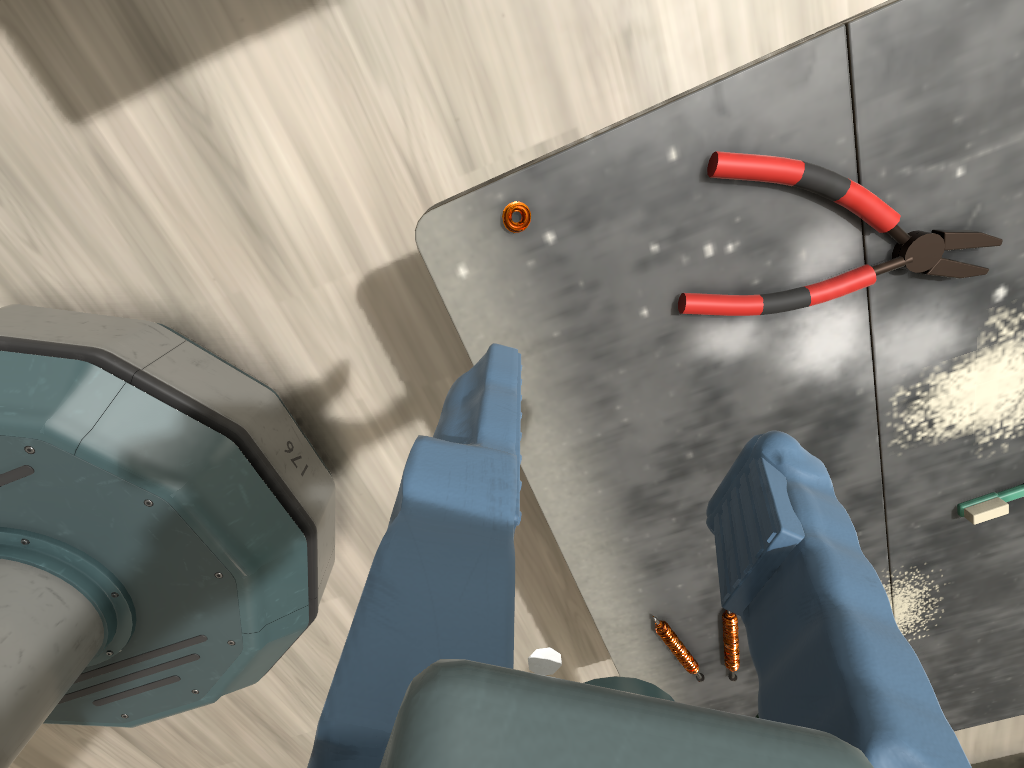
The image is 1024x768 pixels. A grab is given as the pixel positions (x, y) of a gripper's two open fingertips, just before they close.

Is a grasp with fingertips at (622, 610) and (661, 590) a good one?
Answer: No

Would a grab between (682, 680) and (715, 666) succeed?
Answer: No

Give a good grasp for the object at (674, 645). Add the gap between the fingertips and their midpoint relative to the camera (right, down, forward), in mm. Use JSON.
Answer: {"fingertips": [[657, 648], [691, 633]], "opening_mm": 33, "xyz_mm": [141, 223, 431]}

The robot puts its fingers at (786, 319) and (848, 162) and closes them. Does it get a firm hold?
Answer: Yes

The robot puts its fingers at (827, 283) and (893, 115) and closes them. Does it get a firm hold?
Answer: No

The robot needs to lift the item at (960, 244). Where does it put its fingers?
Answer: [[801, 316], [863, 171]]

